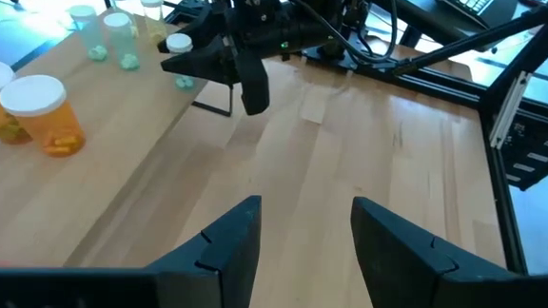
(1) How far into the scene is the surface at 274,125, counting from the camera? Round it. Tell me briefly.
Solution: The surface at 274,125 has a depth from the camera of 57 cm.
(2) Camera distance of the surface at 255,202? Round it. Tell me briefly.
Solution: The surface at 255,202 sits 10 cm from the camera.
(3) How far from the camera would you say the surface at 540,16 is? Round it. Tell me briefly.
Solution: The surface at 540,16 has a depth from the camera of 53 cm.
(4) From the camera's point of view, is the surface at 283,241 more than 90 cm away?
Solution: No
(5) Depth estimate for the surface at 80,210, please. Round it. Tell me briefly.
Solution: Relative to the camera, the surface at 80,210 sits at a depth of 27 cm.
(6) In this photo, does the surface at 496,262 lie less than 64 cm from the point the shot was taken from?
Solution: Yes
